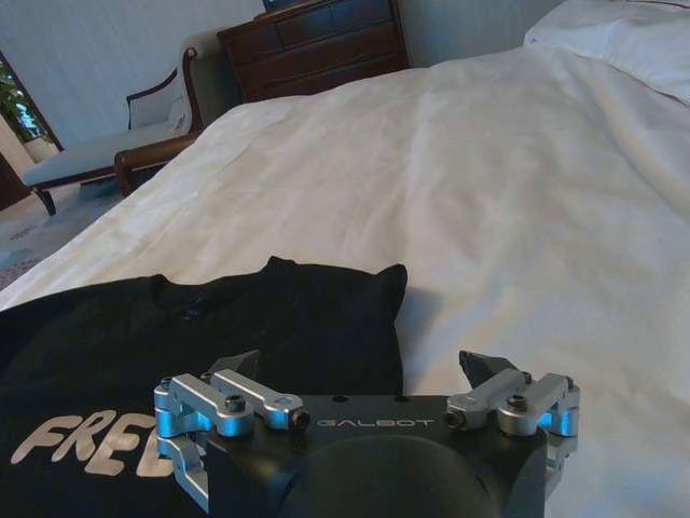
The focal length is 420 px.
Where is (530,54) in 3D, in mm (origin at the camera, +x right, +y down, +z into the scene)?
(483, -528, 1059)

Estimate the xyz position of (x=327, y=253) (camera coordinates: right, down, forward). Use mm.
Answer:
(-15, -11, 485)

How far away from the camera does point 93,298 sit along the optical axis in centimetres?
50.0

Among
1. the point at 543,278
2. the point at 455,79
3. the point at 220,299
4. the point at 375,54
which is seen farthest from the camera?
the point at 375,54

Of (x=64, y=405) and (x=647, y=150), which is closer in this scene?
(x=64, y=405)

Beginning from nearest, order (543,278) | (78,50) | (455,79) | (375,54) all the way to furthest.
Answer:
1. (543,278)
2. (455,79)
3. (375,54)
4. (78,50)

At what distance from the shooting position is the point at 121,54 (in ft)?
10.863

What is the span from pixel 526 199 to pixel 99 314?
494 mm

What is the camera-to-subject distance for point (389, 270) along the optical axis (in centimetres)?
37.5

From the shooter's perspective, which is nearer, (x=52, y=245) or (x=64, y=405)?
(x=64, y=405)

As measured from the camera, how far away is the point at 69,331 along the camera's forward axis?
0.463 metres

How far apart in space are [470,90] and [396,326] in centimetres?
66.5

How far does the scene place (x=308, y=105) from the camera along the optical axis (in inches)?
45.69

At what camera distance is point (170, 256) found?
0.582m

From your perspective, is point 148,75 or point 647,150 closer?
point 647,150

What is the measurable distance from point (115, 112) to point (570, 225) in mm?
4040

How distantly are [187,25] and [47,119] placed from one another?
1.650 meters

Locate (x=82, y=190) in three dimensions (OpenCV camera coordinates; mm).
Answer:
(-2335, -656, 3795)

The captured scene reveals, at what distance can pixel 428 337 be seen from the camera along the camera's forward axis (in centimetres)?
34.8

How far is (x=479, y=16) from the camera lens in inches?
110.39

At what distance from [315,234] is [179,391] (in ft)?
1.261

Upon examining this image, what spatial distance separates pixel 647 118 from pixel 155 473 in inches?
26.46

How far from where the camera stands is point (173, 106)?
10.099 ft
